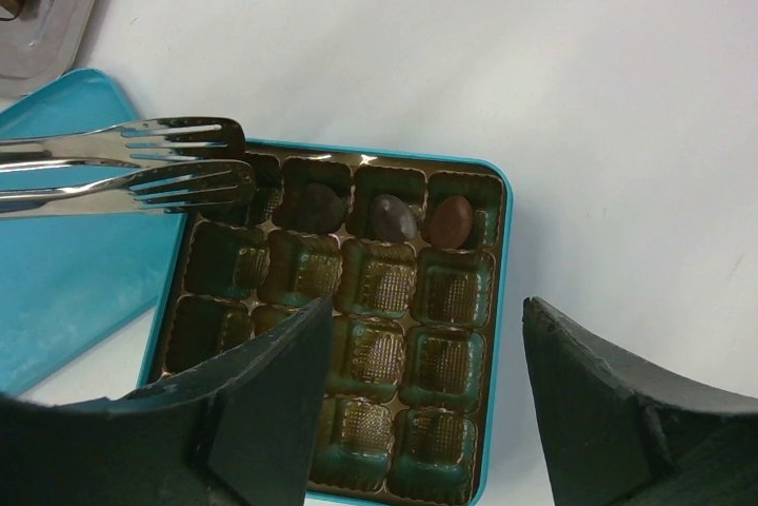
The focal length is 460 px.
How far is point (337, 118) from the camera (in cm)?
32.2
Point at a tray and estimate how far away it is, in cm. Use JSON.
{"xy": [382, 405], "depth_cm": 24.0}
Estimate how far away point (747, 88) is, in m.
0.310
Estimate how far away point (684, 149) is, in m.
0.304
